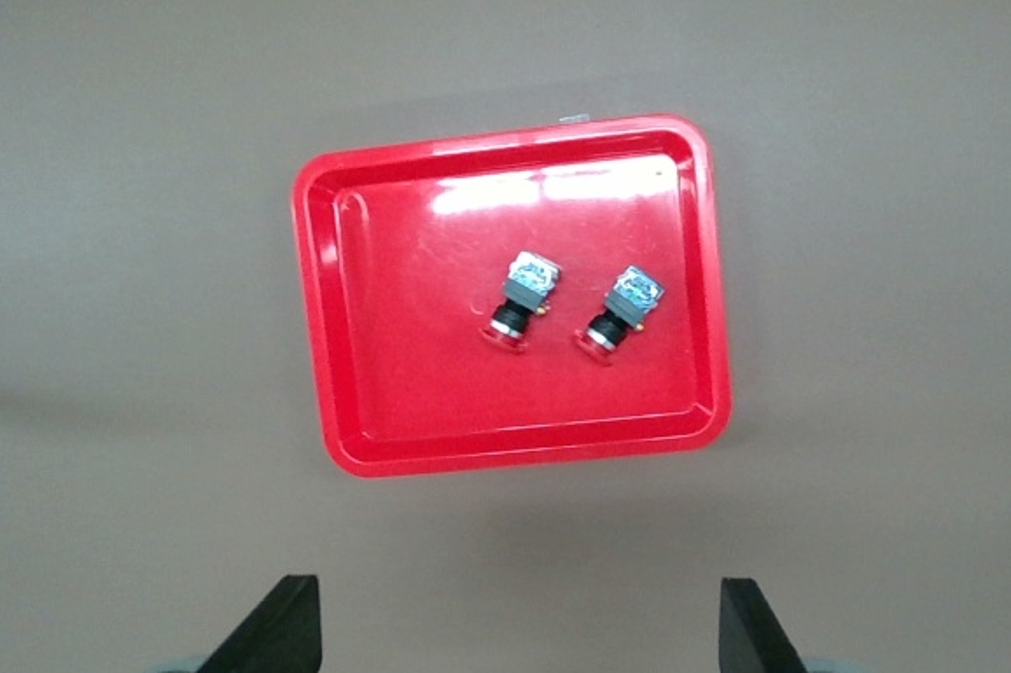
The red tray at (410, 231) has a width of 13.3 inches.
